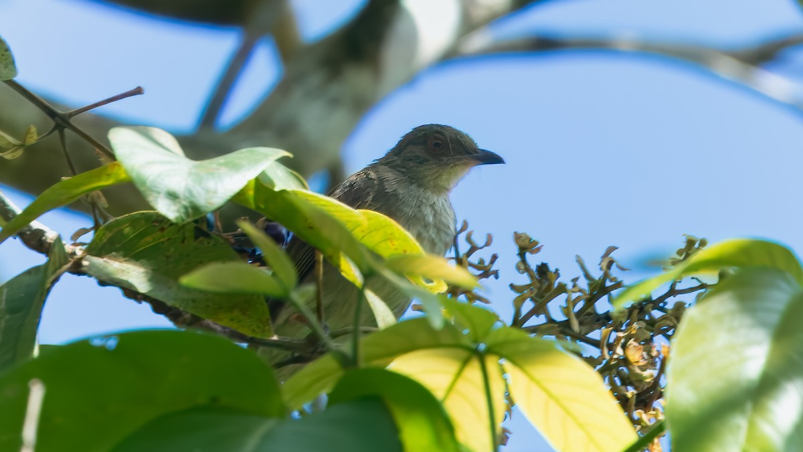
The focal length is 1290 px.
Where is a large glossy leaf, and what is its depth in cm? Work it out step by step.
Location: (167, 261)
Opposite edges: (98, 231), (270, 319)
Span in the image = √((270 − 98)² + (319 − 231)²) = 193 px
Real span ≈ 6.3 cm
Distance = focal length × real span / span in the image = 1290 × 6.3 / 193 = 42.1 cm
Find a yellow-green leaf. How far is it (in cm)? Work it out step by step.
Location: (559, 393)
Opposite edges: (490, 332), (622, 448)
Span in the image = √((622 − 490)² + (448 − 332)²) = 176 px
Real span ≈ 5.1 cm
Distance = focal length × real span / span in the image = 1290 × 5.1 / 176 = 37.4 cm
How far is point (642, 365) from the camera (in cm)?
42.0
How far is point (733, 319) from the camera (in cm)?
35.1
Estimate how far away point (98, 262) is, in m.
0.415
